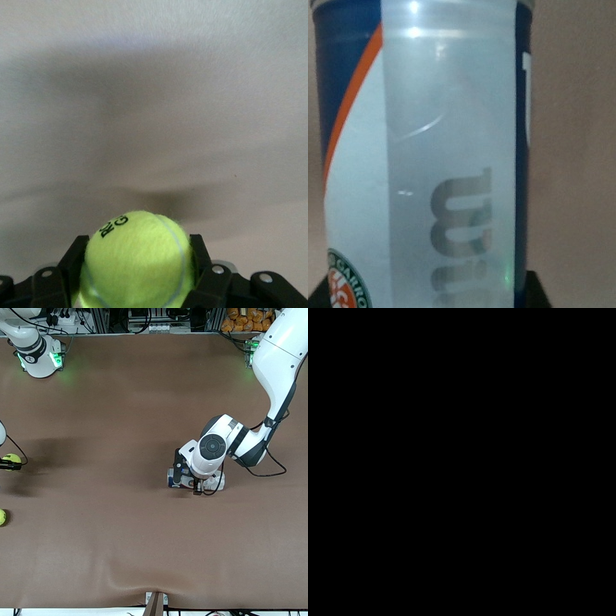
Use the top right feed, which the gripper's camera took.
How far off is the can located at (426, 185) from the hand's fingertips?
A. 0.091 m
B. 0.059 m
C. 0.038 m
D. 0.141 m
A. 0.091 m
